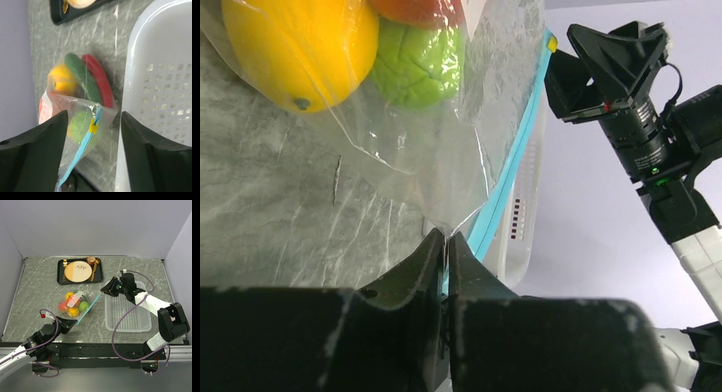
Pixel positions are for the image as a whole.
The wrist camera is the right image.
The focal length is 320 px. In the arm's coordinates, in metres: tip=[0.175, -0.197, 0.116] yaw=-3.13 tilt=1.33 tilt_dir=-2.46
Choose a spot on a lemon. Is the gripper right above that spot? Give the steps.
Lemon: at (302, 45)
Where the gripper would land: (271, 213)
Error right in the picture ≈ -0.022 m (measured in the arm's xy plane; from this camera angle, the point appears right of the landing spot)
Error up in the picture ≈ 0.080 m
Picture right, in the arm's axes = (cos(yaw), sin(yaw)) = (cos(-3.13), sin(-3.13)) = (-1.000, -0.012)
Picture up, in the arm's axes = (-sin(yaw), cos(yaw)) = (0.012, -1.000)
Move = error right · picture right + error up · picture up = -0.022 · (-1.000, -0.012) + 0.080 · (0.012, -1.000) = (0.023, -0.080) m
New position = tip + move = (0.175, -0.197) + (0.023, -0.080) = (0.198, -0.277) m
Distance to move = √(0.023² + (-0.080)²) = 0.083 m
Lined up (within 0.02 m)? 0.083 ≥ 0.02, so no
